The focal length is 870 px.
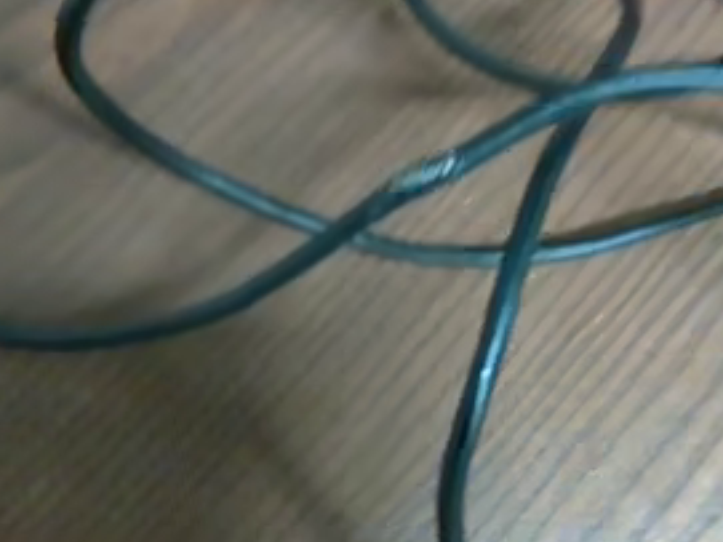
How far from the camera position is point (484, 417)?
194mm

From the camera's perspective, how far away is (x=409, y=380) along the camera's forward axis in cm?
19.5

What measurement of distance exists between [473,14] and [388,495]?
0.123 metres

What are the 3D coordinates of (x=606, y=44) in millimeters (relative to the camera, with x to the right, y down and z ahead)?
(63, -58, 229)

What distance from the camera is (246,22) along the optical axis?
8.65 inches

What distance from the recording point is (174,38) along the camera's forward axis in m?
0.216

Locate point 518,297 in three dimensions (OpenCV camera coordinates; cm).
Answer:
(3.7, 0.7, 20.4)

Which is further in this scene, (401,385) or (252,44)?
(252,44)

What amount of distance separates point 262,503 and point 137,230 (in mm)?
68

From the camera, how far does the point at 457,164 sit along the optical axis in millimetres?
214

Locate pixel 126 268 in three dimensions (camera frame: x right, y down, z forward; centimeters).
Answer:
(-5.3, 0.0, 19.6)

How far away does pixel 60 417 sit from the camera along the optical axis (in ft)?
0.604

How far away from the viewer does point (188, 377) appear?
0.190 meters

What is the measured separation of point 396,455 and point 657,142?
10.3cm

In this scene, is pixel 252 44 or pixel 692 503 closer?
pixel 692 503

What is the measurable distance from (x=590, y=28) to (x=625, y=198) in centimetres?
4.8

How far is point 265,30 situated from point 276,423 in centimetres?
9.8

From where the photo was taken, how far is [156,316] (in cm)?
19.3

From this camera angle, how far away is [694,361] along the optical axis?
0.204 metres

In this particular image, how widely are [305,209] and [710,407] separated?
10.5 cm
